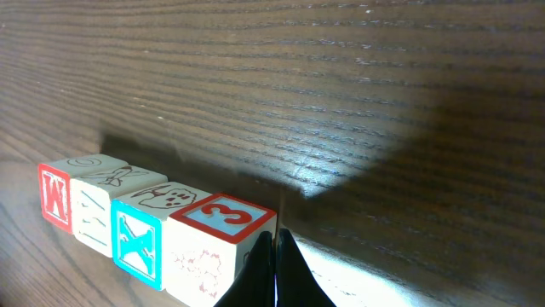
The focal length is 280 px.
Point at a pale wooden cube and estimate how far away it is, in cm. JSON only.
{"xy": [213, 229], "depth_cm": 8.8}
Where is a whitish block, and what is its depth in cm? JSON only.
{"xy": [99, 187], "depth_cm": 11.2}
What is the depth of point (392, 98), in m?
0.082
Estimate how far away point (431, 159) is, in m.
0.079
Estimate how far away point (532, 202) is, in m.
0.069
